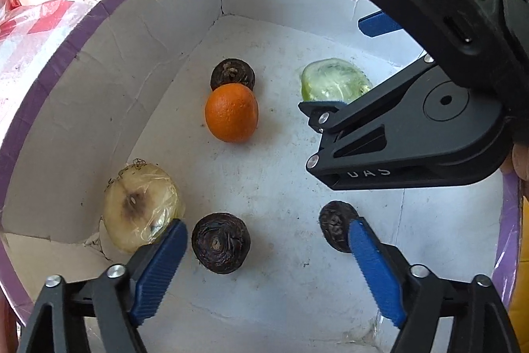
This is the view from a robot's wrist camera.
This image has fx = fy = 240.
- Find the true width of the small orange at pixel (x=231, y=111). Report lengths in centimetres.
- approximately 3.8 centimetres
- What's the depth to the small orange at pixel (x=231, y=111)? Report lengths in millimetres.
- approximately 158 millimetres
